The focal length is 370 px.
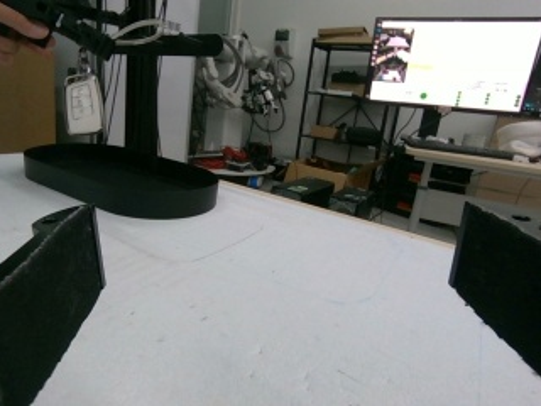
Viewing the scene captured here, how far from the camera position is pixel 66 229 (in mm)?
75

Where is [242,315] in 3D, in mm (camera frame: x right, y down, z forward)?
(-19, 73, 238)

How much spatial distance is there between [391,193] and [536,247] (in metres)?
2.845

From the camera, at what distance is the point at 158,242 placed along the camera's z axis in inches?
12.75

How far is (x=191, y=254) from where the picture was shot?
31.1 centimetres

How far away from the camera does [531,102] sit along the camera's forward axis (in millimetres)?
1546

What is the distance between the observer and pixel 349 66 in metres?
3.335

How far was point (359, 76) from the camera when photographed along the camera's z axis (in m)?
3.156

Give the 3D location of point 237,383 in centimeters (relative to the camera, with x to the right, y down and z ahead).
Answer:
(-1.7, 9.0, 18.2)

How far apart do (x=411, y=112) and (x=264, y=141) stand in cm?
136.5

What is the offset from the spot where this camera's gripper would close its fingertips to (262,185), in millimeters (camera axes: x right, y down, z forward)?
(-75, -167, 3221)

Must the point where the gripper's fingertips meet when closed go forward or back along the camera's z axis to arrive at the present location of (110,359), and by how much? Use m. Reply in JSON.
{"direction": "forward", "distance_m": 0.069}

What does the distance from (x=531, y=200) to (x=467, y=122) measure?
39.26 inches

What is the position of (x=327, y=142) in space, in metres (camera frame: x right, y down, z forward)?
(0.513, -0.556, 3.464)

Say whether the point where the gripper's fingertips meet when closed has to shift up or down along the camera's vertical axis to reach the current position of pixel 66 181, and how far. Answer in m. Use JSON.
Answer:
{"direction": "up", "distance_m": 0.031}

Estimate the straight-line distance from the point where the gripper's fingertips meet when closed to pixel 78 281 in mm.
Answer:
55

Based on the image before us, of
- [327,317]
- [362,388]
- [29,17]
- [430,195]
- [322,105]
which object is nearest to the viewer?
[362,388]

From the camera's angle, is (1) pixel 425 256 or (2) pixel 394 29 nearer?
(1) pixel 425 256

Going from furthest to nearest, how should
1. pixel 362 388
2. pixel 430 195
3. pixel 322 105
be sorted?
pixel 322 105, pixel 430 195, pixel 362 388

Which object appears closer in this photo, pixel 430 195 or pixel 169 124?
pixel 430 195

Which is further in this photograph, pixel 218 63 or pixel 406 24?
pixel 218 63

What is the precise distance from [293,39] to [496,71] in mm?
2251

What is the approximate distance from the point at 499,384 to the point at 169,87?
2.558 metres

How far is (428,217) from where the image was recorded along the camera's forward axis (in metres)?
1.831

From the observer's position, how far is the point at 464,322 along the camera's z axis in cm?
27.0

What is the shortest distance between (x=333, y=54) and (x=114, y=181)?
3261 mm

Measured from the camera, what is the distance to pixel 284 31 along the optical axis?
11.229 ft
